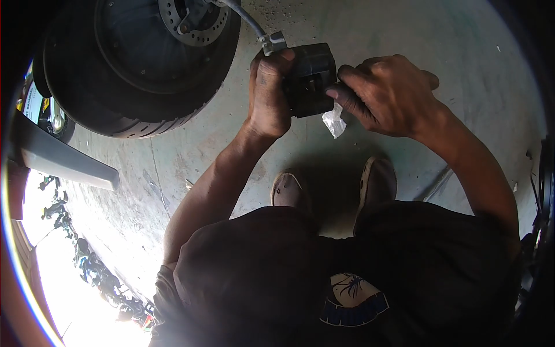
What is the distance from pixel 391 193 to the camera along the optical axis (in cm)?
39.3

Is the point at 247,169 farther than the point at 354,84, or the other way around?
the point at 247,169

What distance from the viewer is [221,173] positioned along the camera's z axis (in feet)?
0.647

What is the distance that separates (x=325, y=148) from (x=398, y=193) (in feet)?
0.828

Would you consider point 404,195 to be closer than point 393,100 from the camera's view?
No

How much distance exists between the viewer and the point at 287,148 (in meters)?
0.466

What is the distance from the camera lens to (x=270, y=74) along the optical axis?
12.1 cm

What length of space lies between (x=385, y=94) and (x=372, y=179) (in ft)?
1.026

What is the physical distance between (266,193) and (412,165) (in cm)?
43.7

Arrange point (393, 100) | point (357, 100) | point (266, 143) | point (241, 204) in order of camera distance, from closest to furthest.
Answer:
1. point (393, 100)
2. point (357, 100)
3. point (266, 143)
4. point (241, 204)

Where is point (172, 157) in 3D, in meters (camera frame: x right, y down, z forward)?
(-0.384, -0.076, 0.556)

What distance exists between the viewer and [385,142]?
0.394 meters

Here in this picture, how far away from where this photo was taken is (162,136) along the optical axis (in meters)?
0.527

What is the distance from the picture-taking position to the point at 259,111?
6.24 inches

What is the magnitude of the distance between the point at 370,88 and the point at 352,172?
0.343 m

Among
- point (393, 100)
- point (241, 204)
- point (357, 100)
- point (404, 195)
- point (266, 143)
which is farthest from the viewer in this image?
point (241, 204)

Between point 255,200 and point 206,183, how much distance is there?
34.8cm

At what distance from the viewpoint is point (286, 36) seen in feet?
1.135

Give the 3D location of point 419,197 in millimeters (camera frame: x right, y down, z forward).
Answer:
(412, 55, 407)

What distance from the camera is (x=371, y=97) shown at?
0.132m

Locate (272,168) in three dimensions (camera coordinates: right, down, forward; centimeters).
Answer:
(-2.2, -2.9, 49.5)

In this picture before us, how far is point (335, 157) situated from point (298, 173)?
0.105 metres
